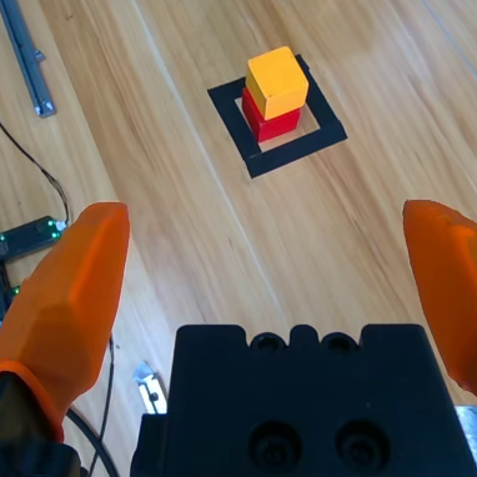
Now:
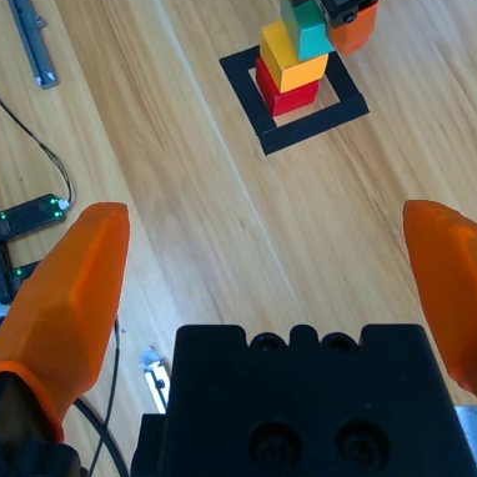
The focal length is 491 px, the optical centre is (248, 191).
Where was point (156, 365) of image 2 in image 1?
[150, 378]
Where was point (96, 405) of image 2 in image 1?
[91, 418]
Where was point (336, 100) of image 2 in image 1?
[316, 127]
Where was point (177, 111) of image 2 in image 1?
[169, 138]
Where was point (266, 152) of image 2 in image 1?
[252, 176]
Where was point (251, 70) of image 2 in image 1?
[237, 100]
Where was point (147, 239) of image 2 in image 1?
[140, 259]
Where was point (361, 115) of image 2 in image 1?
[340, 140]
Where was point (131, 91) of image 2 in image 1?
[125, 120]
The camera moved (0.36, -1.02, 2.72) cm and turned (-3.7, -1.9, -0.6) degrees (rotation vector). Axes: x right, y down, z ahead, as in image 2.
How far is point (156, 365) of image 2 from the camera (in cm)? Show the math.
Match in image 1: (150, 378)
Lens distortion: small
Without the rotation = (150, 378) rotated by (3.7, 1.9, 0.6) degrees = (167, 341)
Parallax in y = 341 - 365 = -24 px
Pixels from centre = 341 - 191 = 150 px
Depth = (focal length * move down - pixels from centre * move ahead) / parallax = (491 * (-1.02) - 150 * 2.72) / (-24) = (-500.82 - 408) / (-24) = -908.82 / (-24) = 37.9 cm
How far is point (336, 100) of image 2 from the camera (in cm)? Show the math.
Match in image 1: (316, 127)
Lens distortion: small
Without the rotation = (316, 127) rotated by (3.7, 1.9, 0.6) degrees = (334, 95)
Parallax in y = 95 - 100 = -5 px, too small to triangulate
Depth by eye ~ 44.1 cm
